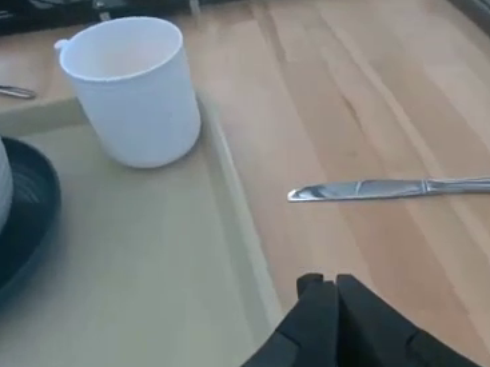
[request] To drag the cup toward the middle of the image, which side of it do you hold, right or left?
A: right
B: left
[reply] A: right
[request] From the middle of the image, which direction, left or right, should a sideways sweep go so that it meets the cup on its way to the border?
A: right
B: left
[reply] B: left
